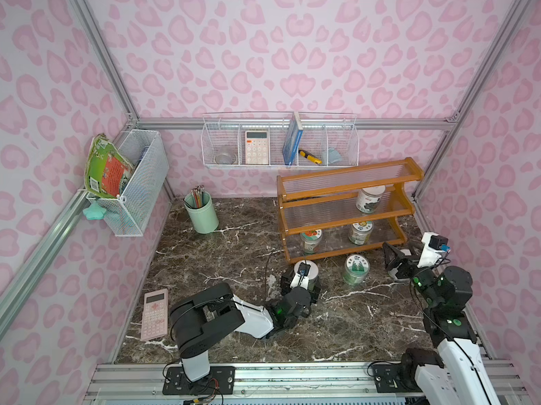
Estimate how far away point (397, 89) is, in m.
0.903
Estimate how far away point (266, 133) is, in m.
0.952
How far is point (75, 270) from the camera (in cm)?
72.1
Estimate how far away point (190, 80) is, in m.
0.874
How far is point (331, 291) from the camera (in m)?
0.925
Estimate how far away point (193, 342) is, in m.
0.450
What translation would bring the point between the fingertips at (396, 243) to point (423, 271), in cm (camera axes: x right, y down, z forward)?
2.4, 6.1, -9.9
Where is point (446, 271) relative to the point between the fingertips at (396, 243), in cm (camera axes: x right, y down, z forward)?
2.7, 4.4, -18.3
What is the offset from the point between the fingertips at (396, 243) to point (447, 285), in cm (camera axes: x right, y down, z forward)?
2.2, 7.2, -19.4
